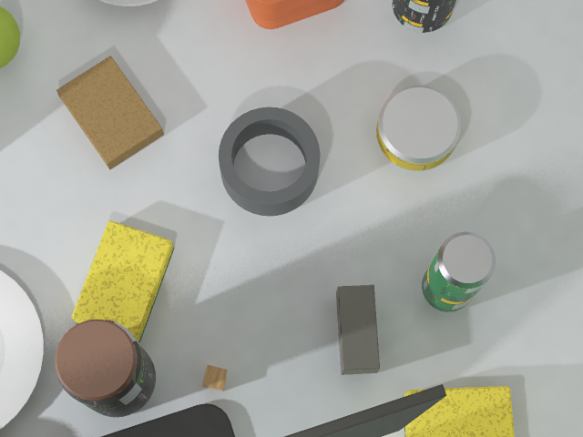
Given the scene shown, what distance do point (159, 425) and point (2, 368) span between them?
169 mm

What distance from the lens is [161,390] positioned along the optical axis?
118.0 centimetres

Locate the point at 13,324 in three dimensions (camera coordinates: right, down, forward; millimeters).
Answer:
(-278, 106, 1185)

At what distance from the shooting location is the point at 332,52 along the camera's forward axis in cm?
127.1

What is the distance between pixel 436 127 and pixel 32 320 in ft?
1.48

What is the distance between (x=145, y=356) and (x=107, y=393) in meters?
0.08

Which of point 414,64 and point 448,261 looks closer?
point 448,261

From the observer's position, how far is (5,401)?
3.814ft

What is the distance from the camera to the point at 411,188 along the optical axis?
48.60 inches

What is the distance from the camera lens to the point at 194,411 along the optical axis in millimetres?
1165

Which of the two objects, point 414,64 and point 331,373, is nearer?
point 331,373

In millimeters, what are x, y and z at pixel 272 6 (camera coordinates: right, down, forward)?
(-19, -218, 1221)

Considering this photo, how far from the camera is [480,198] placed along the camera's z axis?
4.044 feet

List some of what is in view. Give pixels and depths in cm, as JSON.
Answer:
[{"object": "sponge", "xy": [124, 278], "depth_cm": 118.1}, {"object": "can", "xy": [458, 271], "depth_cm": 107.6}]

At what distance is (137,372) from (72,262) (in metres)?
0.21

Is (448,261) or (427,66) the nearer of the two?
(448,261)

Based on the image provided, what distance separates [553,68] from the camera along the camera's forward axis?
1269mm

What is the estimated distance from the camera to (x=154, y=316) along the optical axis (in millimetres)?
1198
